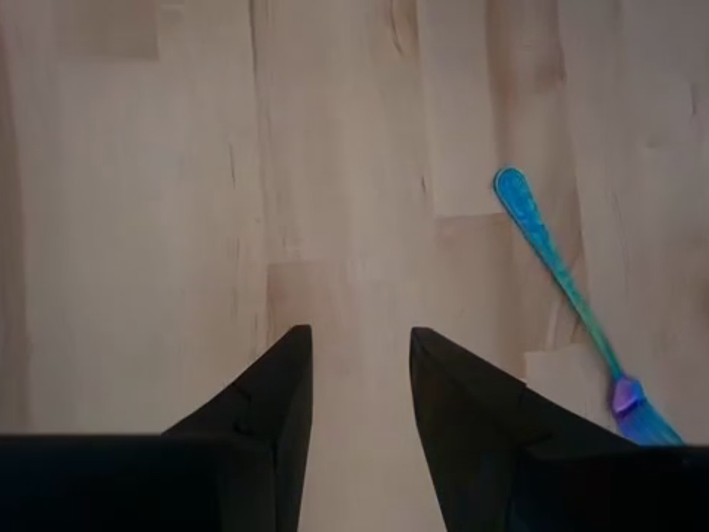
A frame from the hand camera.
Operator: If you measured straight from the point at x=89, y=185 to the blue iridescent utensil seen at x=563, y=281 with a ruler, what would you get?
Robot: Around 25 cm.
Operator: If you measured straight from the point at x=511, y=210 to the point at x=532, y=322 with a ruler, what would you get?
Robot: Around 6 cm.
Operator: If you measured straight from the point at x=427, y=393 to the point at x=705, y=229 with a ruler, what would you get?
Robot: Around 30 cm.
Operator: If you measured straight from the point at x=539, y=64 to the point at x=114, y=172 with a ruler, what would you get?
Robot: Around 24 cm.
Operator: What distance separates the blue iridescent utensil seen at x=563, y=281 from the camera?
Robot: Around 28 cm.
